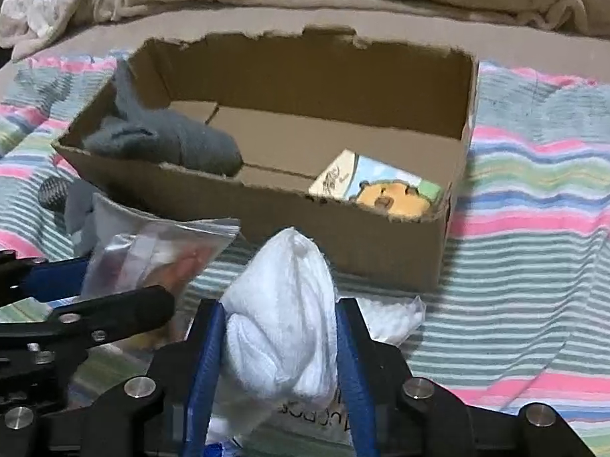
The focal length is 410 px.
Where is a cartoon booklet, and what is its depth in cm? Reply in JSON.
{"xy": [359, 178], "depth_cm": 21.4}
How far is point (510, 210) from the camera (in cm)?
20.4
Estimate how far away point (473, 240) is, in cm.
20.6
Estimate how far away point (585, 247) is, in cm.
17.5
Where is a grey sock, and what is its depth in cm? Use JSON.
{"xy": [143, 133], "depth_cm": 19.5}
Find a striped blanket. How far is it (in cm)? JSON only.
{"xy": [604, 288], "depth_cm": 17.2}
